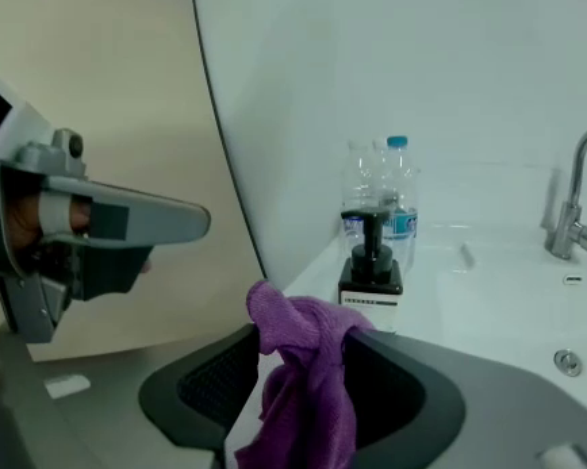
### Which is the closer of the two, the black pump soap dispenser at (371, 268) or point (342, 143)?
black pump soap dispenser at (371, 268)

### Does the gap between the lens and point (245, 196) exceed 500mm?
Yep

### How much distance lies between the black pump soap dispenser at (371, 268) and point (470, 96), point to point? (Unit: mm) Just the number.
418

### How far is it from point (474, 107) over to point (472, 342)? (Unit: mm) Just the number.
425

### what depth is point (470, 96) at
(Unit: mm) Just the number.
275

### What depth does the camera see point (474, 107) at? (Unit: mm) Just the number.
278

